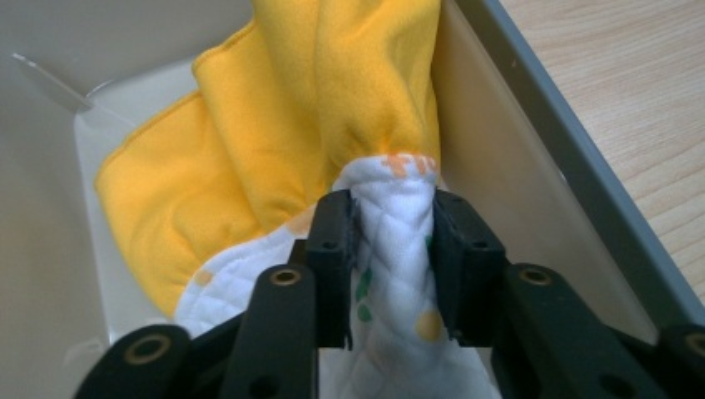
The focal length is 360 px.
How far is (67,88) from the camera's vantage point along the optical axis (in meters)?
0.185

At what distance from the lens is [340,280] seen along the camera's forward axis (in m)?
0.070

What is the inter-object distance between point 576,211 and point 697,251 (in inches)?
4.89

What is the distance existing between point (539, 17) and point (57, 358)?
0.292 m

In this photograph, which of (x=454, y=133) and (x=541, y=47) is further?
(x=541, y=47)

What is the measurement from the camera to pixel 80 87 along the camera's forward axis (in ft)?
0.633

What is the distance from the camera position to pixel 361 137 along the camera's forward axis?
0.085m

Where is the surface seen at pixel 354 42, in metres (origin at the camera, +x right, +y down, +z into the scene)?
(0.001, -0.040, 0.092)

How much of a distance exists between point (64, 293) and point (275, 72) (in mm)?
131

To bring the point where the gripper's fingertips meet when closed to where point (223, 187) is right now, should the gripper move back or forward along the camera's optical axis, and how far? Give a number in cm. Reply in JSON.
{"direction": "forward", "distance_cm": 3.2}

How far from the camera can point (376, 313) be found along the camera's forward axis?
7.6cm

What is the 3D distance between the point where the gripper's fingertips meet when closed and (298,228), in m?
0.027

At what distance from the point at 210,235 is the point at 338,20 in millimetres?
90

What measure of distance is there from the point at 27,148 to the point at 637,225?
0.231 meters

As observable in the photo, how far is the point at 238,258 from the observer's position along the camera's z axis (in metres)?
0.134

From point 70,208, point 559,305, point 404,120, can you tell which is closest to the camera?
point 559,305

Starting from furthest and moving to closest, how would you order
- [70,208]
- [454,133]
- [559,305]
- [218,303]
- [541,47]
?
1. [541,47]
2. [70,208]
3. [454,133]
4. [218,303]
5. [559,305]

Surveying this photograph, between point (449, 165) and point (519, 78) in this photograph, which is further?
point (449, 165)

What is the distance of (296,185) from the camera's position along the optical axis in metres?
0.129

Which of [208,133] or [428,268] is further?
[208,133]

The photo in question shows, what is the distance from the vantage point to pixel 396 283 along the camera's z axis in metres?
0.074

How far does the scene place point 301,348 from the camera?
2.05 inches

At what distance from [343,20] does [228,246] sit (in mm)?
89

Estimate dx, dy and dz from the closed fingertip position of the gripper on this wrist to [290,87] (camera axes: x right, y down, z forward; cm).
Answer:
(-3.0, -4.2, 0.2)

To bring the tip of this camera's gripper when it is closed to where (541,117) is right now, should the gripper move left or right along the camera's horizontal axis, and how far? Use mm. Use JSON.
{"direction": "right", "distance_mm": 44}

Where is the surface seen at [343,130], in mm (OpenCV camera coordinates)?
(-2, -17, 89)

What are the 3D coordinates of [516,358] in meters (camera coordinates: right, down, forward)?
(0.030, 0.029, 0.064)
